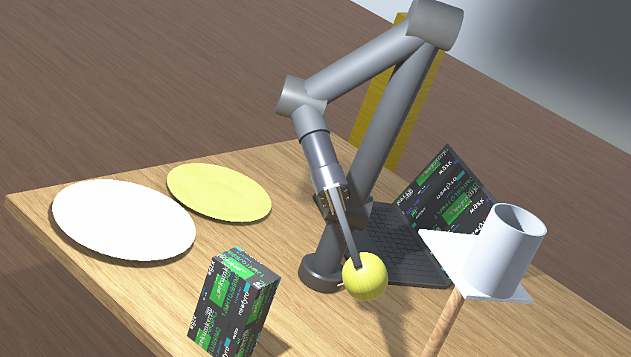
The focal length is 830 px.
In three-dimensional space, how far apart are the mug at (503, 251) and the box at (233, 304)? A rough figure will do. 0.4 meters
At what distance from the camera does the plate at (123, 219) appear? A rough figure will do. 1.6 meters
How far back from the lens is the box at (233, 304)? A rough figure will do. 1.3 meters
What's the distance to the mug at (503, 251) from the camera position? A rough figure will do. 1.1 meters
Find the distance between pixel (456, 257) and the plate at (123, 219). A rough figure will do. 0.7 meters
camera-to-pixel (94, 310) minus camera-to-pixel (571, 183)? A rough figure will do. -2.2 meters
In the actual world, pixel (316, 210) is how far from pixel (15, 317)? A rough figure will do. 1.0 meters
